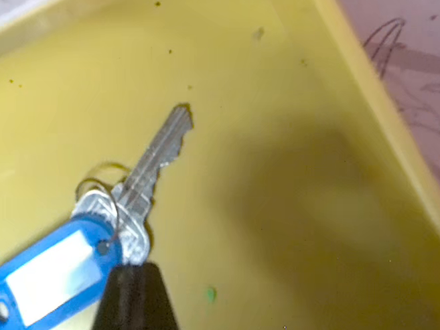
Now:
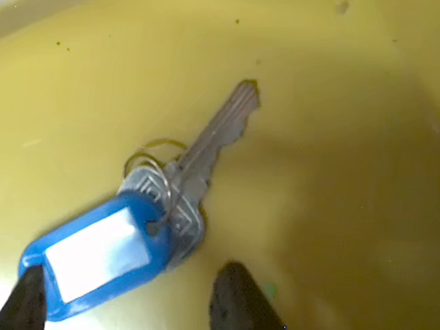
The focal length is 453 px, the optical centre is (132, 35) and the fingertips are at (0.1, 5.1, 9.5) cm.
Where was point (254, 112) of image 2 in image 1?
[189, 133]
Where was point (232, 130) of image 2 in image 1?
[170, 151]
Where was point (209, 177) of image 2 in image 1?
[152, 194]
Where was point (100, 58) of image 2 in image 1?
[50, 92]
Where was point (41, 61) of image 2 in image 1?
out of view
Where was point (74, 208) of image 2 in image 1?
[31, 235]
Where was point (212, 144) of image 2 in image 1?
[152, 164]
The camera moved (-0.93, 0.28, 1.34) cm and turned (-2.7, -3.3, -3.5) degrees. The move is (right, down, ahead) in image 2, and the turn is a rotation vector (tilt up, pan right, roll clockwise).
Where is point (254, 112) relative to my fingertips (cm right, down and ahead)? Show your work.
In image 1: (189, 133)
Lens distortion: small
Without the rotation = (189, 133) rotated by (2.7, 3.3, 3.5) degrees = (210, 116)
Disparity in x = 210 − 254 = -44 px
Pixels from centre = 210 − 132 = 78 px
Depth = (focal length × move right − pixels from centre × move ahead) / disparity = (453 × (-0.93) − 78 × 1.34) / (-44) = (-421.29 − 104.52) / (-44) = -525.81 / (-44) = 12.0 cm
Right of the camera = (x − centre x) × depth / focal length = (254 − 132) × 12.0 / 453 = 3.2 cm
Down from the camera = (y − centre y) × depth / focal length = (112 − 35) × 12.0 / 453 = 2.0 cm
Offset = (right, down, depth) − fingertips = (3.2, 2.0, 12.0) − (0.1, 5.1, 9.5) = (3.1, -3.1, 2.5) cm
Between the fingers? no
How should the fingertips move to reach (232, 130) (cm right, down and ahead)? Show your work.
In image 1: (170, 151)
Lens distortion: small
Without the rotation = (170, 151) rotated by (2.7, 3.3, 3.5) degrees = (189, 132)
Disparity in x = 189 − 232 = -43 px
Pixels from centre = 189 − 132 = 57 px
Depth = (focal length × move right − pixels from centre × move ahead) / disparity = (453 × (-0.93) − 57 × 1.34) / (-43) = (-421.29 − 76.38) / (-43) = -497.67 / (-43) = 11.6 cm
Right of the camera = (x − centre x) × depth / focal length = (232 − 132) × 11.6 / 453 = 2.6 cm
Down from the camera = (y − centre y) × depth / focal length = (130 − 35) × 11.6 / 453 = 2.4 cm
Offset = (right, down, depth) − fingertips = (2.6, 2.4, 11.6) − (0.1, 5.1, 9.5) = (2.5, -2.7, 2.1) cm
Between the fingers? no
